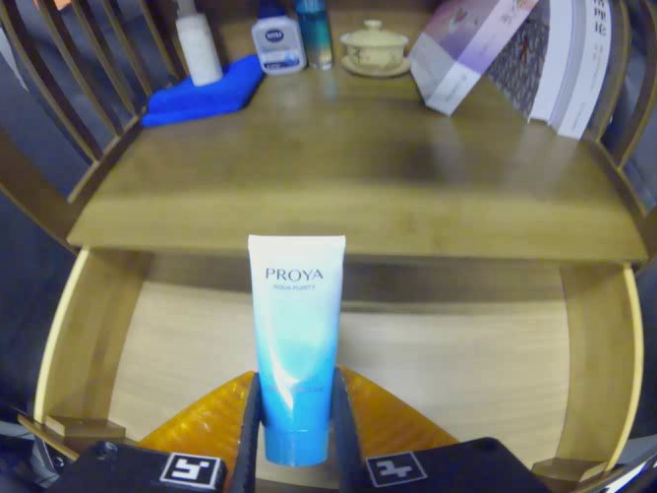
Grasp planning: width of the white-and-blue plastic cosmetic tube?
To grasp the white-and-blue plastic cosmetic tube, the gripper must open about 3.3 centimetres.
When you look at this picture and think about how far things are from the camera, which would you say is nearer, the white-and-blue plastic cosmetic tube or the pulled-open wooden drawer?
Measured from the camera, the closer of the white-and-blue plastic cosmetic tube and the pulled-open wooden drawer is the white-and-blue plastic cosmetic tube.
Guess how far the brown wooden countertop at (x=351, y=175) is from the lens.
The brown wooden countertop is at a depth of 23.1 centimetres.
